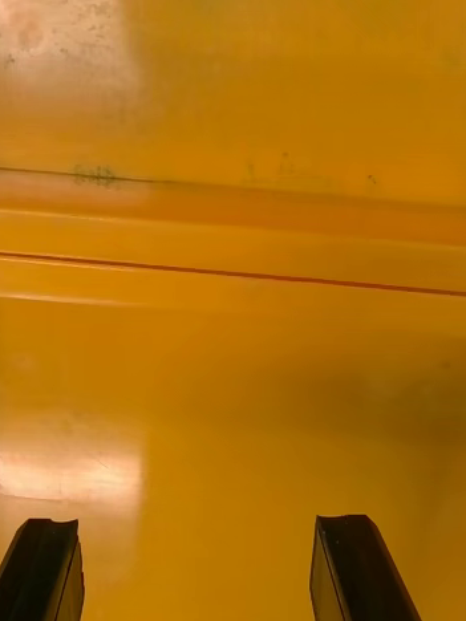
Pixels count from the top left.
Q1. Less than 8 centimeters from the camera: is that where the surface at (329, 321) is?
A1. No

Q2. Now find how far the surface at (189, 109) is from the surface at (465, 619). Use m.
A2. Approximately 0.321 meters

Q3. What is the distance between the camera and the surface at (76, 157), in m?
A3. Approximately 0.218 meters

